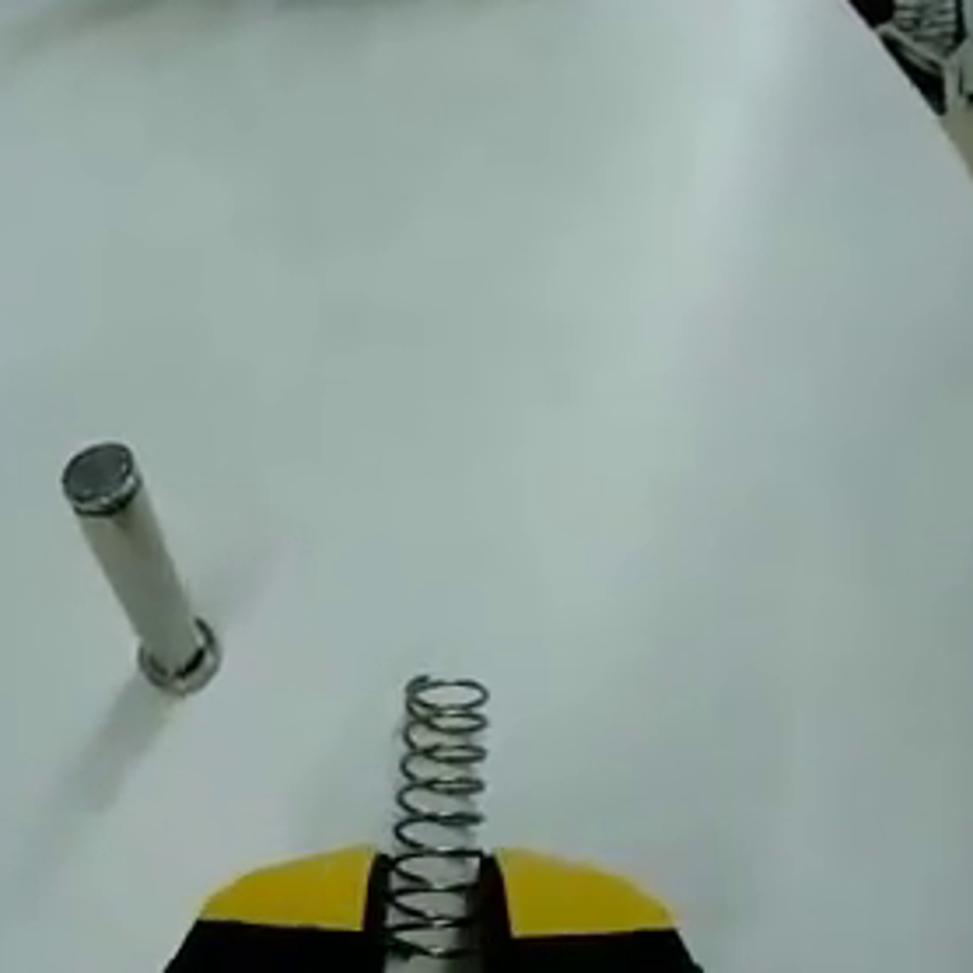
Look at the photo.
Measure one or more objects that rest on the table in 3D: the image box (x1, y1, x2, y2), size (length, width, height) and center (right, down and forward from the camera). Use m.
silver metal cylinder: [63, 444, 220, 693]; [0.012, 0.012, 0.057]; [-0.058, 0.017, 0.116] m

